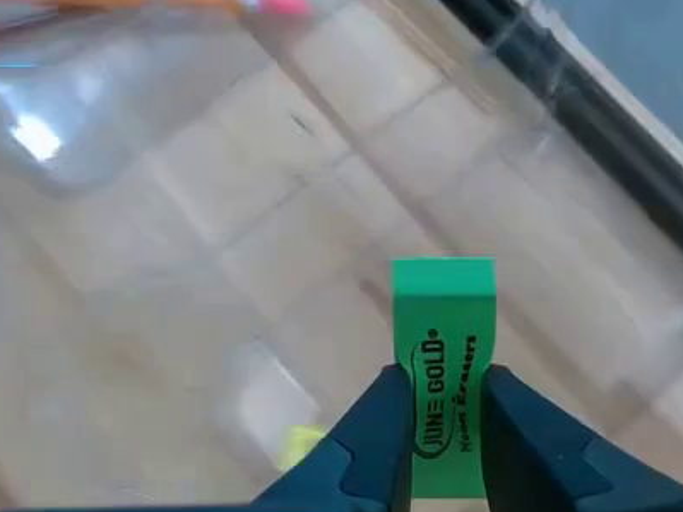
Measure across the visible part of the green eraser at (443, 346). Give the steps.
Actual span ≈ 4.7 cm
Endpoints: (443, 257), (443, 497)
Span in the image = 497 - 257 = 240 px
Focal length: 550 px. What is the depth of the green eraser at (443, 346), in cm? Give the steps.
Depth = focal length · actual span / span in the image = 550 · 4.7 / 240 = 10.8 cm
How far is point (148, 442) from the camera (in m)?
0.247
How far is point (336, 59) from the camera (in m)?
0.294
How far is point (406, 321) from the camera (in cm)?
9.9
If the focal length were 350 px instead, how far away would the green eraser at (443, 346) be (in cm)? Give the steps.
Depth = focal length · actual span / span in the image = 350 · 4.7 / 240 = 6.9 cm
